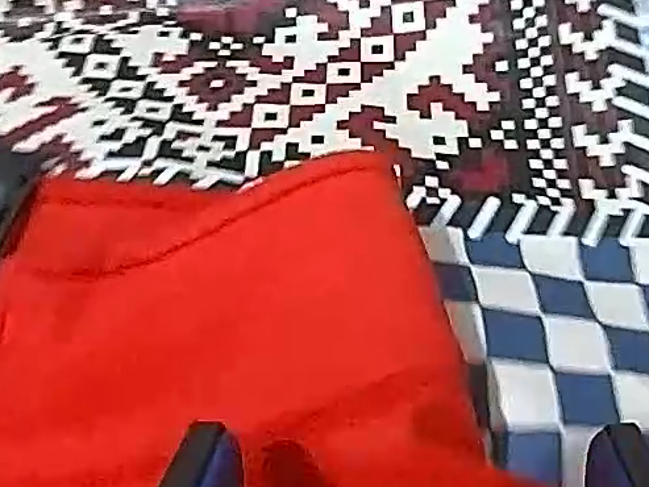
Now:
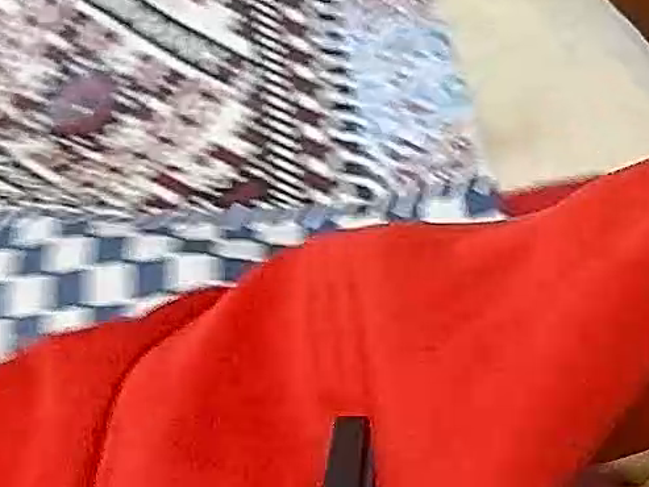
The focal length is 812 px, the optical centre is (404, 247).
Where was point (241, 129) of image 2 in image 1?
[478, 64]
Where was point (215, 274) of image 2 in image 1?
[484, 336]
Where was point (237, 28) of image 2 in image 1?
out of view
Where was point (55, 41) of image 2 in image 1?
out of view
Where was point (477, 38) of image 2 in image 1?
out of view
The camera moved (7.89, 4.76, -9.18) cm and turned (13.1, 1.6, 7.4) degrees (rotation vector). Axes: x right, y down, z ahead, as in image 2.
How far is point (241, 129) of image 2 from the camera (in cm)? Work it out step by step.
Match in image 1: (478, 64)
Lens distortion: small
With the camera's turn undone = (478, 64) rotated by (-13.1, -1.6, -7.4) degrees = (442, 246)
Disparity in x = 442 − 241 = 201 px
Pixels from centre = 442 − 404 = 38 px
Depth = (focal length × move right − pixels from centre × move ahead) ÷ disparity = (812 × 7.89 − 38 × (-9.18)) ÷ 201 = (6406.68 − (-348.84)) ÷ 201 = 6755.52 ÷ 201 = 33.6 cm
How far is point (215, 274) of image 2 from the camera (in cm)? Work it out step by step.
Match in image 1: (484, 336)
Lens distortion: small
With the camera's turn undone = (484, 336) rotated by (-13.1, -1.6, -7.4) degrees = (488, 521)
Disparity in x = 488 − 215 = 273 px
Pixels from centre = 488 − 404 = 84 px
Depth = (focal length × move right − pixels from centre × move ahead) ÷ disparity = (812 × 7.89 − 84 × (-9.18)) ÷ 273 = (6406.68 − (-771.12)) ÷ 273 = 7177.8 ÷ 273 = 26.3 cm
